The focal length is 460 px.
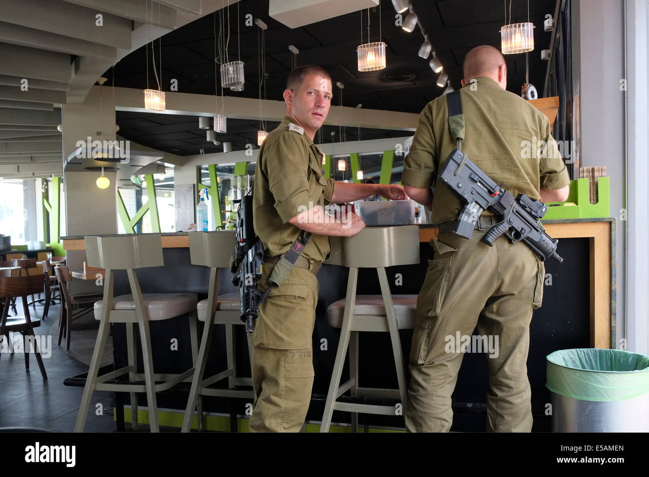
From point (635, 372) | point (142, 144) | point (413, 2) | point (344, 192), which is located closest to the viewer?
point (635, 372)

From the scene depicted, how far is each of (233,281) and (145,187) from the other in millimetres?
17178

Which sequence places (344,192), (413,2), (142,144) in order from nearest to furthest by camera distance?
(344,192) < (413,2) < (142,144)

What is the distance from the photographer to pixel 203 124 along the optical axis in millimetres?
8383

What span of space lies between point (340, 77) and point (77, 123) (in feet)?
12.8

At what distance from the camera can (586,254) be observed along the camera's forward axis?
2174mm

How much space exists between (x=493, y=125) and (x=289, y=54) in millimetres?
4966

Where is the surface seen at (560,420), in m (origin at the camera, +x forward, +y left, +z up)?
(1.77, -0.90, -0.70)

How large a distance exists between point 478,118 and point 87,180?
21.4 ft

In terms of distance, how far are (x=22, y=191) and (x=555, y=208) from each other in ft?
63.6

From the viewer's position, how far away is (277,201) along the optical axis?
169 centimetres

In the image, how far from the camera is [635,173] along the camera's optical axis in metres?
2.64

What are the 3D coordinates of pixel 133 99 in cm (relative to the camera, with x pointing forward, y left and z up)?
(724, 300, 219)

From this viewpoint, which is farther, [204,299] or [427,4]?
[427,4]

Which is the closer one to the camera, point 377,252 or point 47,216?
point 377,252

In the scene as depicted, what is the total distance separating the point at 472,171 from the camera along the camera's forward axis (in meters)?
1.68

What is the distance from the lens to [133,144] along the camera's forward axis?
38.1ft

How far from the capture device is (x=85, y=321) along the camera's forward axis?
641 centimetres

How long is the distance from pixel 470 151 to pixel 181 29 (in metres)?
4.57

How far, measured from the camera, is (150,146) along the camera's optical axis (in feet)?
40.2

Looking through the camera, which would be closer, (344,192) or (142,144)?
(344,192)

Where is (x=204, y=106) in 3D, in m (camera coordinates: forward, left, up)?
(7.89, 2.04, 2.26)

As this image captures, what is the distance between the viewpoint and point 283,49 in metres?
5.94
